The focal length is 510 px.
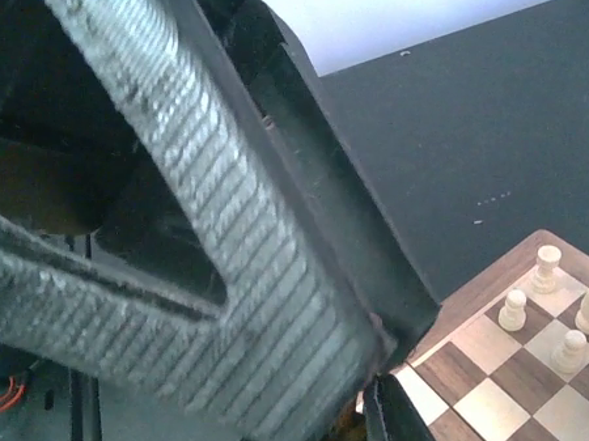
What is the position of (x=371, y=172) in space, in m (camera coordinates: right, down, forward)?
(0.070, -0.044, 0.467)

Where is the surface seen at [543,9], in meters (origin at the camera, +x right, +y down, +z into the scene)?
(0.307, -0.259, 0.613)

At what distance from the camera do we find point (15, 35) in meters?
0.066

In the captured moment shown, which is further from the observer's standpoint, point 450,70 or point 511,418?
point 450,70

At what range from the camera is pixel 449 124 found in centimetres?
49.2

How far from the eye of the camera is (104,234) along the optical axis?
115 millimetres

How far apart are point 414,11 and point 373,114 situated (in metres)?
0.222

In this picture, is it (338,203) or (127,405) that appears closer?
(338,203)

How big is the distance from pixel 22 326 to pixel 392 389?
54 millimetres

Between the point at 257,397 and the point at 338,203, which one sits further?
the point at 338,203

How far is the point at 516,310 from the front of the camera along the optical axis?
0.293 m

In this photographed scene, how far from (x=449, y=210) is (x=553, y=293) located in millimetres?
119

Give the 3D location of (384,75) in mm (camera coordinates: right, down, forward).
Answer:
(102, -165, 579)

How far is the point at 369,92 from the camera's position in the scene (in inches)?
21.99

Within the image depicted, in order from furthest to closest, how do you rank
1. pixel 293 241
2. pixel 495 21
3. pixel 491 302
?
pixel 495 21 → pixel 491 302 → pixel 293 241

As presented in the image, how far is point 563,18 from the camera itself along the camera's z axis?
1.943ft

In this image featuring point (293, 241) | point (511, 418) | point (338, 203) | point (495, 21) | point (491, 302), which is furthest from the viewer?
point (495, 21)

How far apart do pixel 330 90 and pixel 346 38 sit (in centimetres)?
12.1

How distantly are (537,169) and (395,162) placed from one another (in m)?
0.122

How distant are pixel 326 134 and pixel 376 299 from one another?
0.102ft

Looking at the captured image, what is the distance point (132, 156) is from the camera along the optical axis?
0.114 metres

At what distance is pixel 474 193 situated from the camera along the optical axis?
0.424 m

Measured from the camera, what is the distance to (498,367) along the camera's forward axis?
0.954 ft
